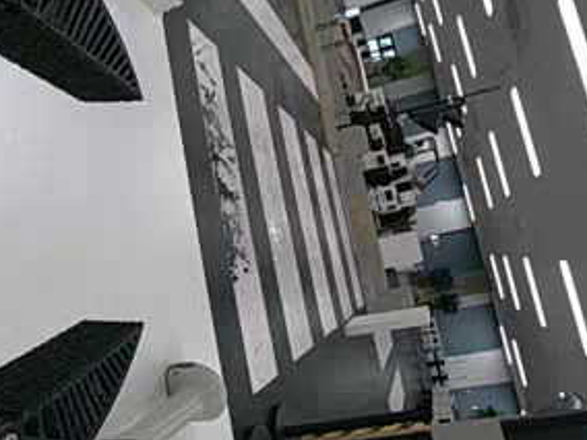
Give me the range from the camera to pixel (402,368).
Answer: 8.66 meters
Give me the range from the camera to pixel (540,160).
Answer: 5.66 meters
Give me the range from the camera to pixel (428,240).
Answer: 14.06 meters
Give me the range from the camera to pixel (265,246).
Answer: 3.17 meters
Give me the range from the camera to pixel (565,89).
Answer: 4.30 meters
